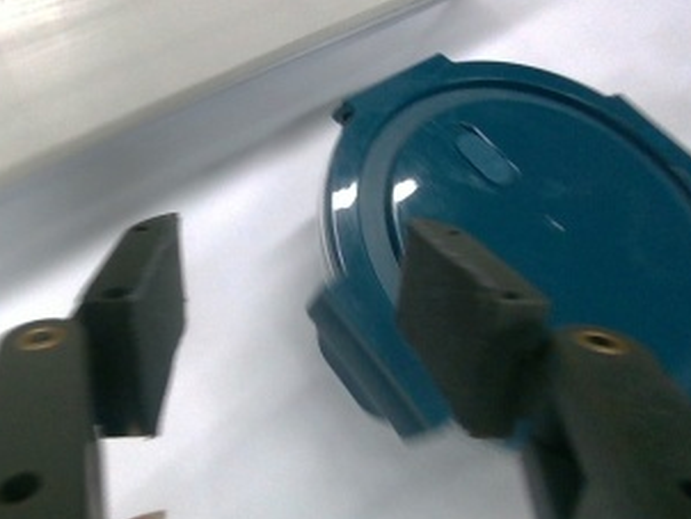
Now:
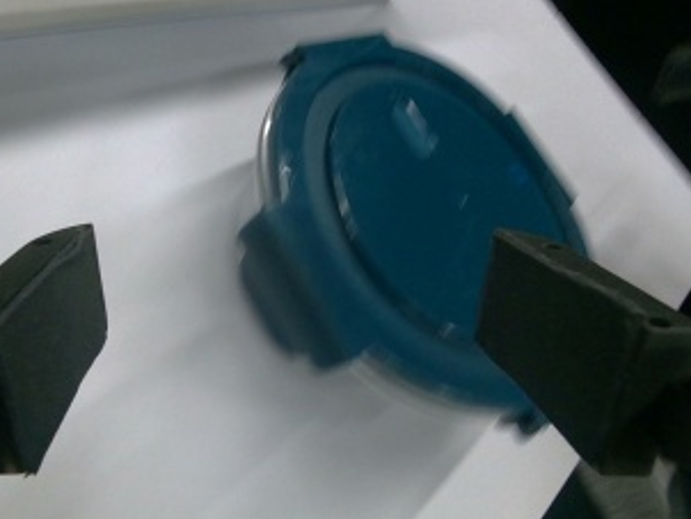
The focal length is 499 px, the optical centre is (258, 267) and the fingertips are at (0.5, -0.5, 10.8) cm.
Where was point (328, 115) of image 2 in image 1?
[385, 166]
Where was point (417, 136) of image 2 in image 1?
[495, 160]
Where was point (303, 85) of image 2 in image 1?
[355, 140]
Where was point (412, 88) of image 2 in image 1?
[484, 105]
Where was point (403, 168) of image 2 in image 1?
[480, 202]
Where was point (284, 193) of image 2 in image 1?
[344, 264]
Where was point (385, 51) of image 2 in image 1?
[444, 75]
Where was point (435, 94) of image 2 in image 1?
[515, 103]
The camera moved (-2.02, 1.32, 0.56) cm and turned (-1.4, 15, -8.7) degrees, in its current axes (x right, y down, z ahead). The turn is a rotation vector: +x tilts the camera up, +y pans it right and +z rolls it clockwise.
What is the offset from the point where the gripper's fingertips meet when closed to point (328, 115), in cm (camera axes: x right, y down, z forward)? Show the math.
Match in image 1: (385, 166)
Lens distortion: small
Without the rotation = (385, 166) rotated by (1.4, -15, 8.7) degrees = (267, 167)
Shift in x = 267 - 328 = -61 px
Pixels from centre = 267 - 258 = 9 px
Depth = (focal length * move right - pixels from centre * move ahead) / shift = (499 * (-2.02) - 9 * 0.56) / (-61) = (-1007.98 - 5.04) / (-61) = -1013.02 / (-61) = 16.6 cm
Right of the camera = (x - centre x) * depth / focal length = (328 - 258) * 16.6 / 499 = 2.3 cm
Down from the camera = (y - centre y) * depth / focal length = (115 - 267) * 16.6 / 499 = -5.1 cm
From the fingertips = (right, down, depth) - fingertips = (2.3, -5.1, 16.6) - (0.5, -0.5, 10.8) = (1.8, -4.6, 5.8) cm
Is that point where the fingertips would close? no
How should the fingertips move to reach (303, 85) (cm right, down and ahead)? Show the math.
Match in image 1: (355, 140)
Lens distortion: small
Without the rotation = (355, 140) rotated by (1.4, -15, 8.7) degrees = (242, 136)
Shift in x = 242 - 303 = -61 px
Pixels from centre = 242 - 258 = -16 px
Depth = (focal length * move right - pixels from centre * move ahead) / shift = (499 * (-2.02) - (-16) * 0.56) / (-61) = (-1007.98 - (-8.96)) / (-61) = -999.02 / (-61) = 16.4 cm
Right of the camera = (x - centre x) * depth / focal length = (303 - 258) * 16.4 / 499 = 1.5 cm
Down from the camera = (y - centre y) * depth / focal length = (85 - 267) * 16.4 / 499 = -6.0 cm
From the fingertips = (right, down, depth) - fingertips = (1.5, -6.0, 16.4) - (0.5, -0.5, 10.8) = (1.0, -5.5, 5.6) cm
Is that point where the fingertips would close? no
